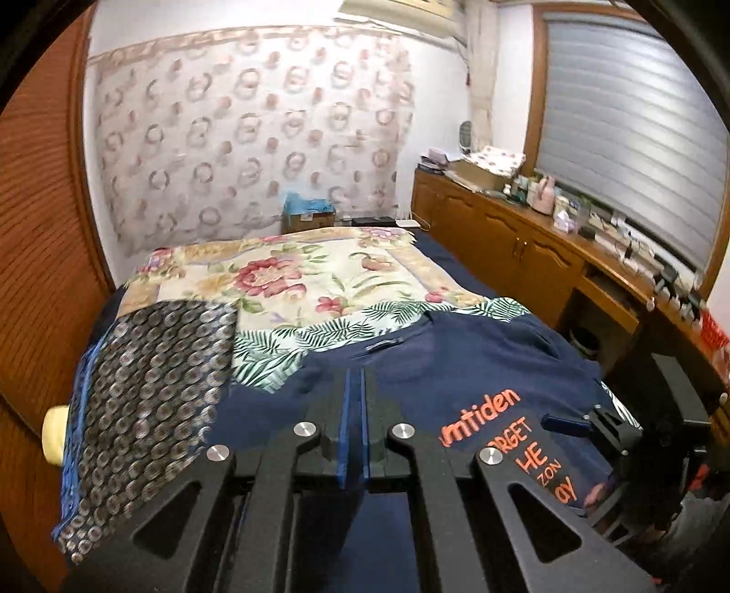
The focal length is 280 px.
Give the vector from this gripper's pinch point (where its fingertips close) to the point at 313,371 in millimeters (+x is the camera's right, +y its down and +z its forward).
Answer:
(-51, 39, 180)

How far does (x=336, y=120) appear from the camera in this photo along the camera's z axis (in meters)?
1.57

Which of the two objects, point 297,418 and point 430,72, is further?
point 430,72

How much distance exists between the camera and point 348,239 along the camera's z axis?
4.197 feet

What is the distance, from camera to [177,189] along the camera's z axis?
1.43 meters

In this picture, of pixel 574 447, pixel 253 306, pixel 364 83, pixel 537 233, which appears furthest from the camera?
pixel 364 83

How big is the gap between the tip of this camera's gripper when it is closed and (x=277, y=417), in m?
0.15

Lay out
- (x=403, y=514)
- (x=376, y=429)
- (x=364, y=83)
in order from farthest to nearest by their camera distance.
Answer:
(x=364, y=83) → (x=403, y=514) → (x=376, y=429)

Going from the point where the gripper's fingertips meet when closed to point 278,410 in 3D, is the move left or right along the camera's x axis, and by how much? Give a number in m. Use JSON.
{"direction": "left", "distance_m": 0.075}

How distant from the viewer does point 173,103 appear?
42.38 inches

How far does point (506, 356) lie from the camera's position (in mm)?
359

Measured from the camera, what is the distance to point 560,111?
3.574ft

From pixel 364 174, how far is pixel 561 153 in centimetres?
139.6

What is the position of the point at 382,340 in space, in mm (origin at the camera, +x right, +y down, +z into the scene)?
(33, 44, 372)

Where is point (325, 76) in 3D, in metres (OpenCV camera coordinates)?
(-0.215, -1.500, 1.344)

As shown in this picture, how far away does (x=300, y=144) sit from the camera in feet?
5.24

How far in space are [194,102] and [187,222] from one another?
0.83 m

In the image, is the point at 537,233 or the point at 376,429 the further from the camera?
the point at 537,233

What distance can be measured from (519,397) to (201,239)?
78.64 inches

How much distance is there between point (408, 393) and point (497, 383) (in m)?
0.12

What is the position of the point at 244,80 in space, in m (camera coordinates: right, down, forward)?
(-0.700, -1.404, 1.188)

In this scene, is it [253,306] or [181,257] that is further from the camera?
[181,257]

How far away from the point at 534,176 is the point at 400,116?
40.42 inches

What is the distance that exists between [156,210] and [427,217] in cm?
197.2

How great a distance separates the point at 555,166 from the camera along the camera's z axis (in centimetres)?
130.6

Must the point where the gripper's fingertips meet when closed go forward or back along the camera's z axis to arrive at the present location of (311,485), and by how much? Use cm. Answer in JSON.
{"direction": "back", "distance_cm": 6.6}

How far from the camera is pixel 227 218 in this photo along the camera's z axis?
1.70m
